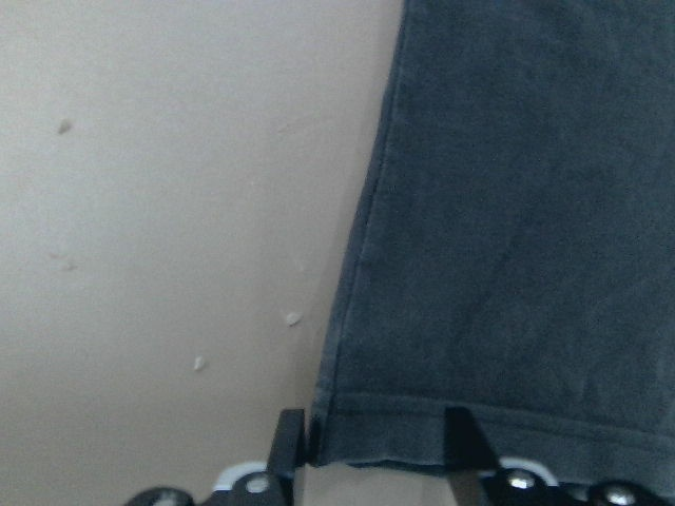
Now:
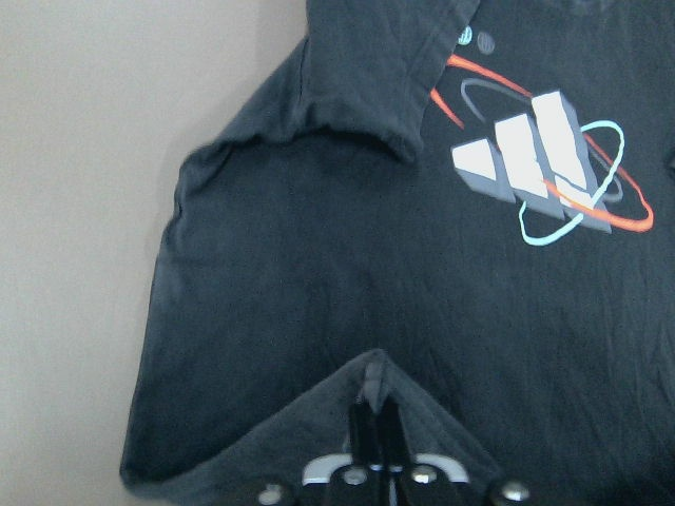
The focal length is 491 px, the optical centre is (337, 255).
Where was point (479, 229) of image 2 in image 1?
out of view
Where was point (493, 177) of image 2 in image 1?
out of view
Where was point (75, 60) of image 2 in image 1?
out of view
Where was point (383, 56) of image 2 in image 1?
out of view
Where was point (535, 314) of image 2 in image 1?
out of view
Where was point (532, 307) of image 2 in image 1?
out of view
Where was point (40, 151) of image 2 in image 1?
out of view
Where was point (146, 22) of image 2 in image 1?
out of view
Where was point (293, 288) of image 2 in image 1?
out of view
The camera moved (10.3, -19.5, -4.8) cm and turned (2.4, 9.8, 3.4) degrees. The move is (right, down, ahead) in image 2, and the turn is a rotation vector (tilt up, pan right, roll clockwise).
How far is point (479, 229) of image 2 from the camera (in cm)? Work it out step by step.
In image 1: out of view, so can't triangulate
Depth by eye ≈ 33.1 cm
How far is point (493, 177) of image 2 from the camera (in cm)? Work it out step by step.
In image 1: out of view, so can't triangulate
Depth by eye ≈ 34.3 cm
